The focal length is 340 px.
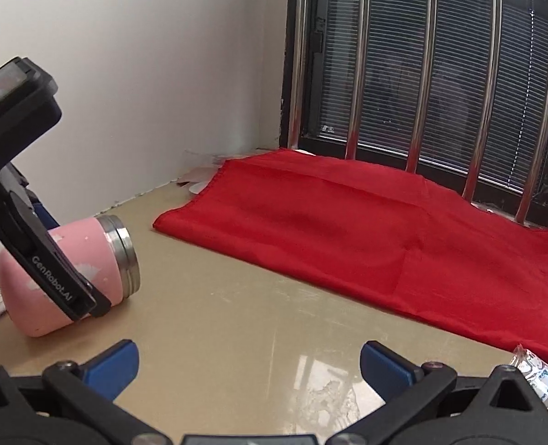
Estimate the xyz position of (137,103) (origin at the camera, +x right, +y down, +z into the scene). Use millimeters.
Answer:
(-206, -189, 473)

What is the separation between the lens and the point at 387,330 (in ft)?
0.920

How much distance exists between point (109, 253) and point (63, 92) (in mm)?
258

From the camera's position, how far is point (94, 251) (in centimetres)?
23.3

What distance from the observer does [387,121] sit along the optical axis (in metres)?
0.672

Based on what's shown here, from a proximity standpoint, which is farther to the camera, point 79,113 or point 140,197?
point 140,197

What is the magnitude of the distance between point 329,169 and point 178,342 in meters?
0.397

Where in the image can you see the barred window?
(455, 70)

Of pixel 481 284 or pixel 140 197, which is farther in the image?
pixel 140 197

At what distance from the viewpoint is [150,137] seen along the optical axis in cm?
51.9

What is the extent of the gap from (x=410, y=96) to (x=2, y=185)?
2.268 feet

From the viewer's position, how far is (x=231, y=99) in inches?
27.81

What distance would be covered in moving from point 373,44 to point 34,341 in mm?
748

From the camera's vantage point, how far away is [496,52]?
48.0 centimetres

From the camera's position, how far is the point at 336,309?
0.996 ft

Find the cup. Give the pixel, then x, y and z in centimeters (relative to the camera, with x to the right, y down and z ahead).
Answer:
[91,253], at (-13.8, 2.0, 23.1)

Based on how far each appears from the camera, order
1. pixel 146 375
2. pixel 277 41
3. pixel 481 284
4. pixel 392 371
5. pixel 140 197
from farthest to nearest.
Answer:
pixel 277 41 > pixel 140 197 > pixel 481 284 > pixel 146 375 > pixel 392 371

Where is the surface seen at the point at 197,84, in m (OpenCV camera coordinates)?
(-0.138, -0.264, 0.593)

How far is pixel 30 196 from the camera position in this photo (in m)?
0.221
